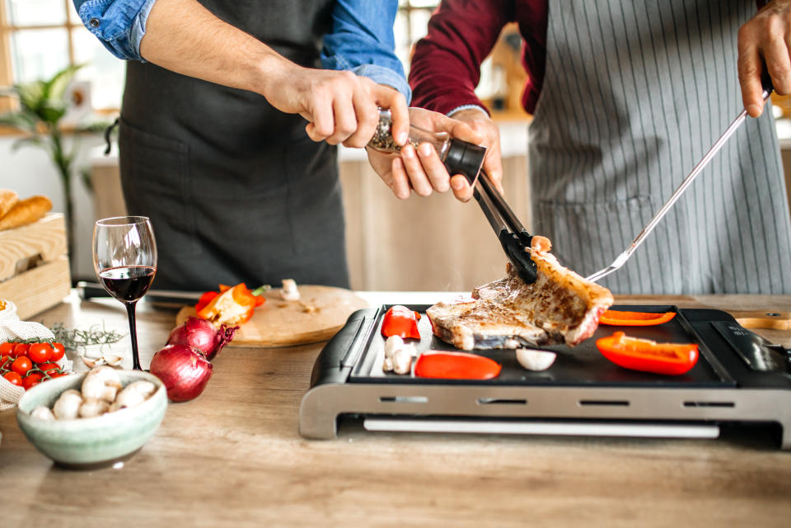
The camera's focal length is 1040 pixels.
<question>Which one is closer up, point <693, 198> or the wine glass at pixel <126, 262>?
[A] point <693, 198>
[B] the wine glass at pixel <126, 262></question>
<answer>B</answer>
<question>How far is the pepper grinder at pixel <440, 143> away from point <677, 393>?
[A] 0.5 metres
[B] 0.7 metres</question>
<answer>A</answer>
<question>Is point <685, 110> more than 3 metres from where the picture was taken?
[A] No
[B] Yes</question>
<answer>A</answer>
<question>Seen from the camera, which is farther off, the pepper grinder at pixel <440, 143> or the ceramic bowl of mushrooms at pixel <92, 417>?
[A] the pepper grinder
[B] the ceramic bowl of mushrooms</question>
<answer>A</answer>
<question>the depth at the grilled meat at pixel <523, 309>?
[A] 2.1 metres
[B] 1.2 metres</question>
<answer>B</answer>
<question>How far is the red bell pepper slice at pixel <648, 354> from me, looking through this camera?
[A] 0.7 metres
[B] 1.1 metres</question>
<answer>B</answer>
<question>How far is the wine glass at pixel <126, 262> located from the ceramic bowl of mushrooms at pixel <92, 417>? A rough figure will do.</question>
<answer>0.3 metres</answer>
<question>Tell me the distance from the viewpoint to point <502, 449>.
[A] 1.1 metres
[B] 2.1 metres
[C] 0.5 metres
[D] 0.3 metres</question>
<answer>A</answer>
